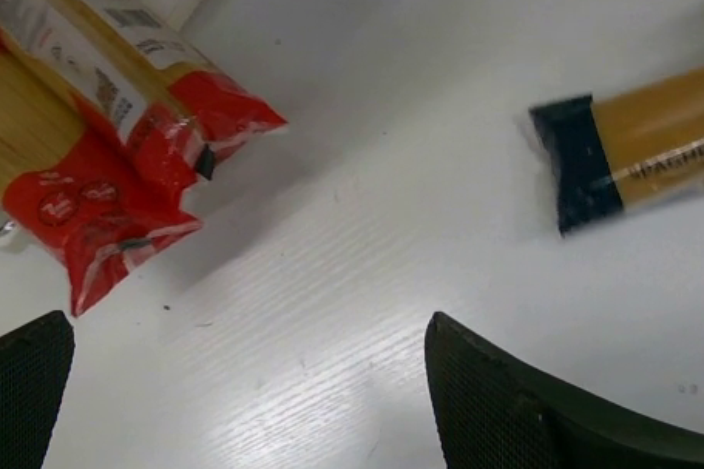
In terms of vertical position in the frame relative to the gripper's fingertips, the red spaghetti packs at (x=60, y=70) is further up.
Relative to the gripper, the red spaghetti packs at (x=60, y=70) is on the left.
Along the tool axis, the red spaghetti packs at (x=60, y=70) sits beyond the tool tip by 8.4 inches.
